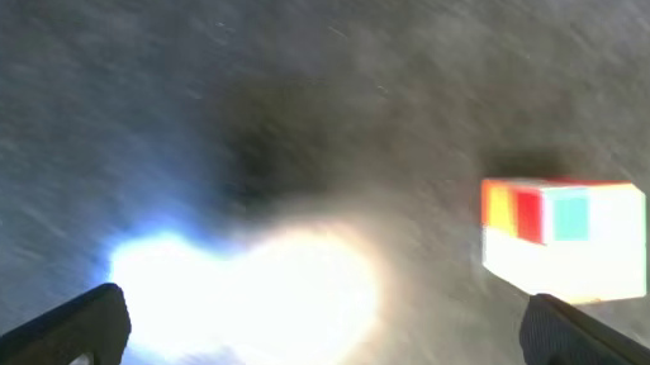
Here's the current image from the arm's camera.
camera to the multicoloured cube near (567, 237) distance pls approx. 182 mm
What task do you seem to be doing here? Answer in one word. Grasping
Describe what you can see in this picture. A blurry close view of a dark grey surface shows a bright bluish-white and warm glare at the lower left, a block with white, red, orange and teal patches on the right, and dark gripper fingertips at the lower corners.
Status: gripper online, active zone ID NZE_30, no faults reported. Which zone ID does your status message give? The active zone ID is NZE_30.
